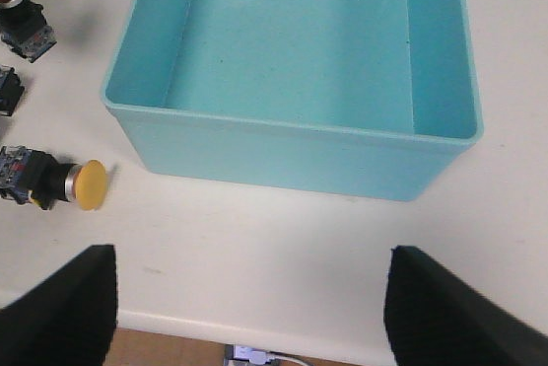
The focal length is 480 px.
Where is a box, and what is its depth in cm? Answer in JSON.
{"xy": [300, 63], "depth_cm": 45.4}
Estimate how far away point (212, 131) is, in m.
0.319
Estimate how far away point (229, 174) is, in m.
0.380
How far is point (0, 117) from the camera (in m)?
0.425
